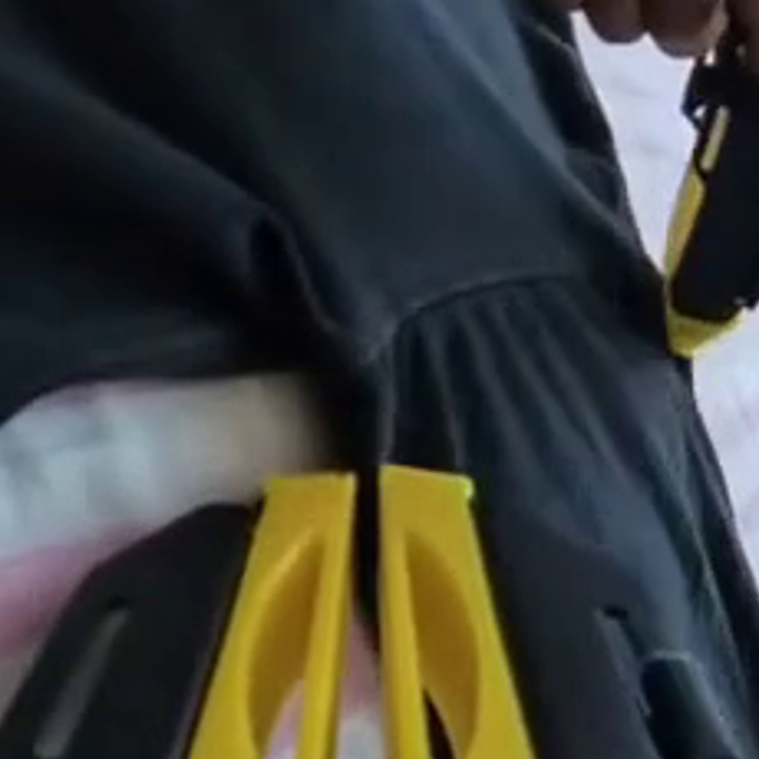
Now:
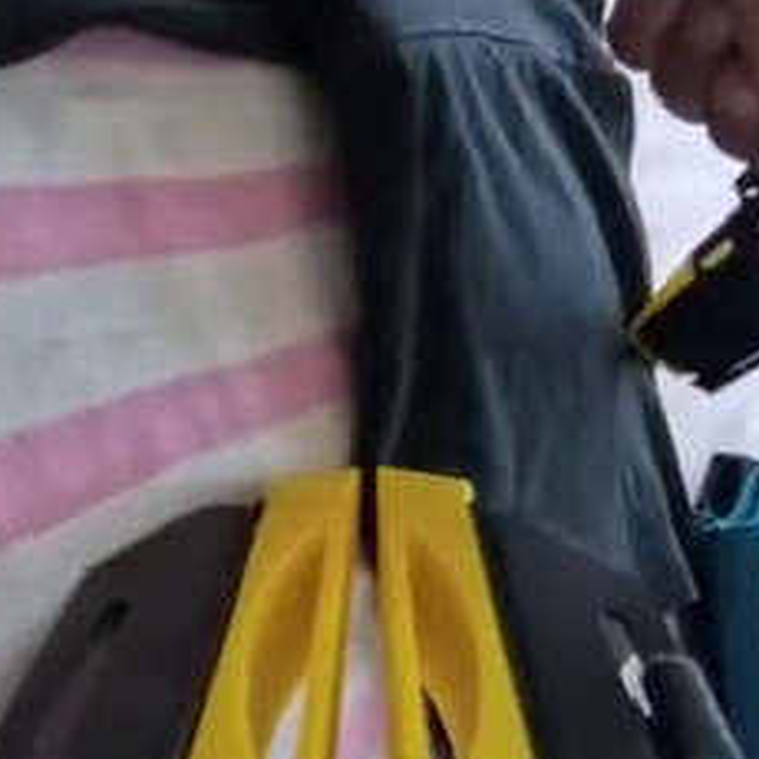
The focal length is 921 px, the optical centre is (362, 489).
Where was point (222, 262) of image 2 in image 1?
hidden
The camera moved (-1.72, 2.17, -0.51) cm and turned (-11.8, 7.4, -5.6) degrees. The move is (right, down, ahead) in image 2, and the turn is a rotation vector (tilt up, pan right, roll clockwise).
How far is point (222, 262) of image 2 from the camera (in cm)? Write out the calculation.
Same point in image 1: hidden, so can't triangulate
Estimated depth ≈ 15.3 cm
